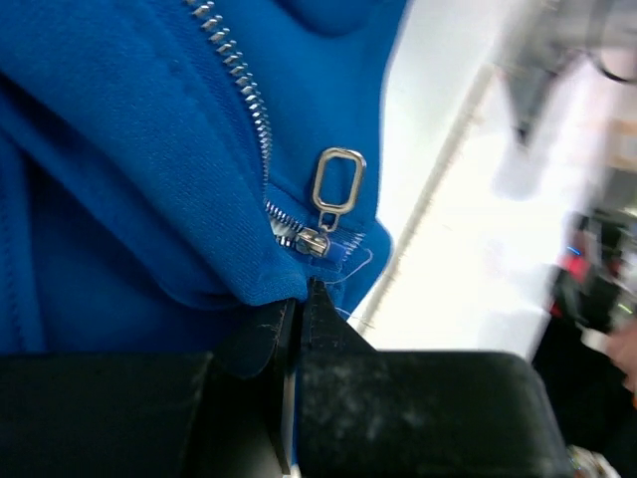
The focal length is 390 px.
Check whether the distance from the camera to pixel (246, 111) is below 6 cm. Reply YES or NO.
NO

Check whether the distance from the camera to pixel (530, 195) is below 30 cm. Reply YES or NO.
NO

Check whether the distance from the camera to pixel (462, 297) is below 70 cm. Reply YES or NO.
YES

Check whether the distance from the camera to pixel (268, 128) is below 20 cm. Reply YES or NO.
YES

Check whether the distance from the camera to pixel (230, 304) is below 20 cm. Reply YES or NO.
YES

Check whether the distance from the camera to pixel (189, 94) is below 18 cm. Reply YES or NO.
YES

